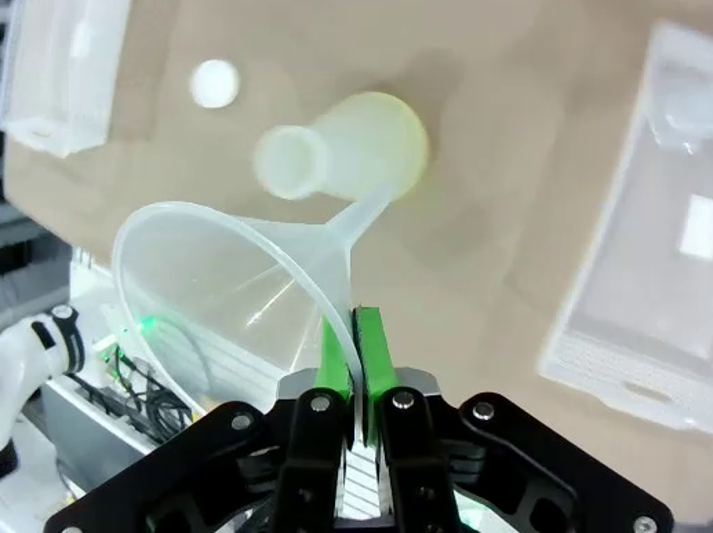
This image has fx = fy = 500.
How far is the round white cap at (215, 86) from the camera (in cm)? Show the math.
Actual span ≈ 5.4 cm
Endpoints: (215, 59), (215, 108)
Span in pixels = 108 - 59 = 49 px
Distance = focal length * actual span / span in pixels = 500 * 5.4 / 49 = 55.1 cm
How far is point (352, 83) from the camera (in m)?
0.47
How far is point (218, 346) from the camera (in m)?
0.18
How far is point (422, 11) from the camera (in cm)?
43.0
